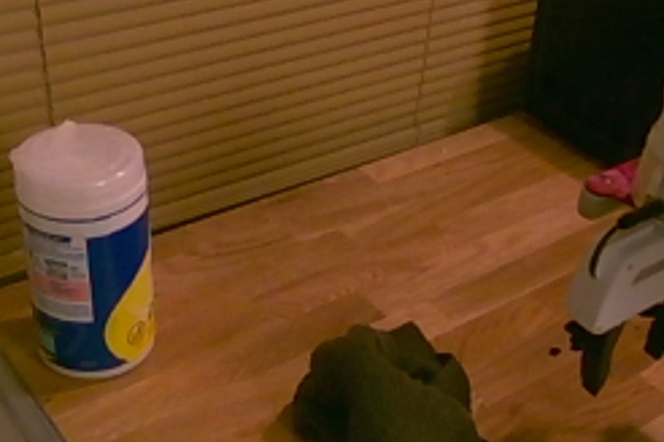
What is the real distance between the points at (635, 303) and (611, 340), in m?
0.044
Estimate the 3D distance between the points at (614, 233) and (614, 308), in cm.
6.5
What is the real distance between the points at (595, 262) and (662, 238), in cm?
5.8
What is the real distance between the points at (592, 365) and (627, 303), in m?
0.092
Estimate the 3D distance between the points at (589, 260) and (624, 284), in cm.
3.1
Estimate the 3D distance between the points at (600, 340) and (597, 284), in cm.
8.8
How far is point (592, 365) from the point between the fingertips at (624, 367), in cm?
6.0
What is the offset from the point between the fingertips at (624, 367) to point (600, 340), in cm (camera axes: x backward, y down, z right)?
6.9, -3.1, -3.5
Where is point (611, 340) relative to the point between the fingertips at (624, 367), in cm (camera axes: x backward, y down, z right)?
8.1, -3.3, -2.9
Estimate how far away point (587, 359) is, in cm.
87.9
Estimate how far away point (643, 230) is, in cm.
78.8
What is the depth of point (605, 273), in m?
0.775
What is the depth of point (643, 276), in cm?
80.3
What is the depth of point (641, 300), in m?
0.818
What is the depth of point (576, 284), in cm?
79.7
